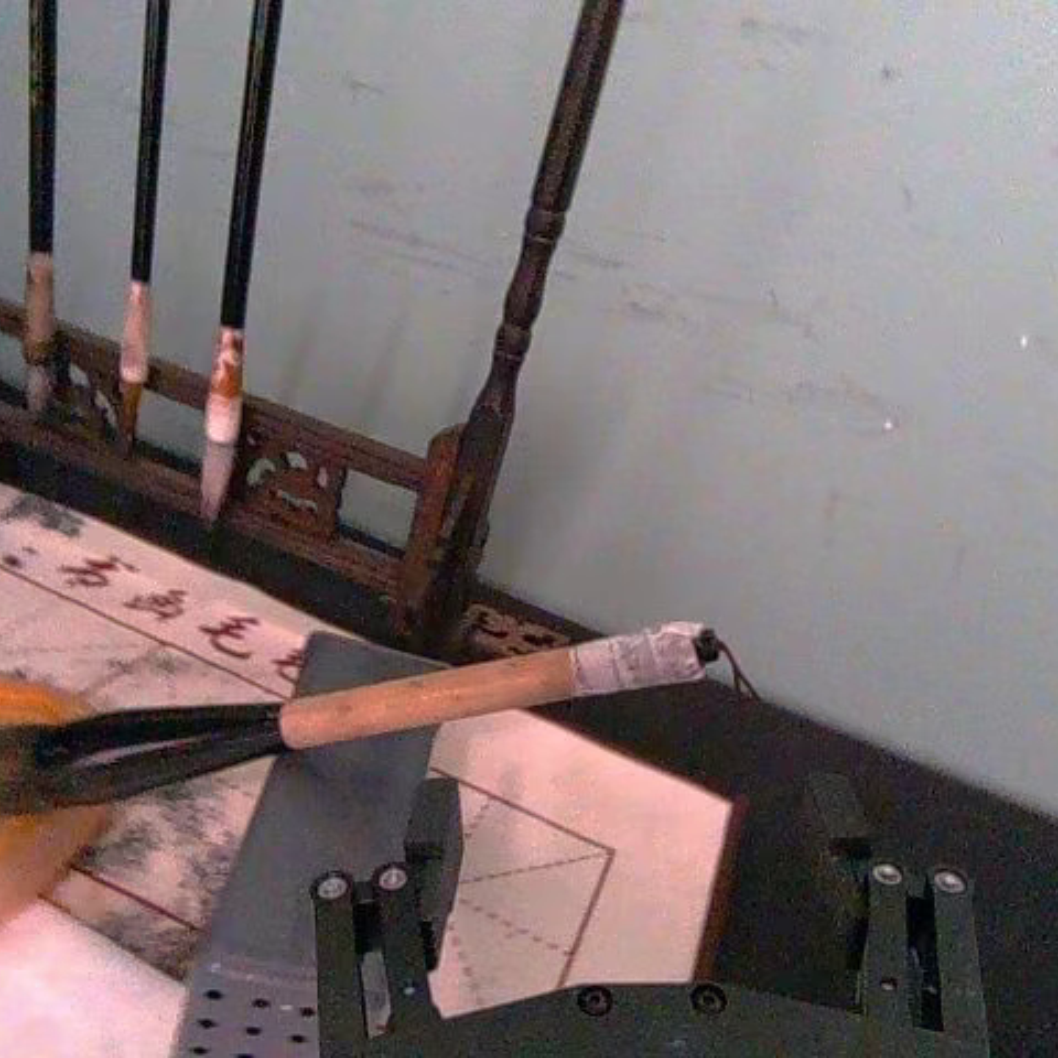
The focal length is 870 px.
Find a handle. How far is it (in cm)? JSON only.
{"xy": [660, 655], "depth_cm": 21.3}
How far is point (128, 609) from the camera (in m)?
0.371
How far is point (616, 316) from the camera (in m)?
0.405
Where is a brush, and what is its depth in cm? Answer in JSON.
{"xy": [18, 770], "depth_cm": 24.1}
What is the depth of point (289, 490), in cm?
34.9
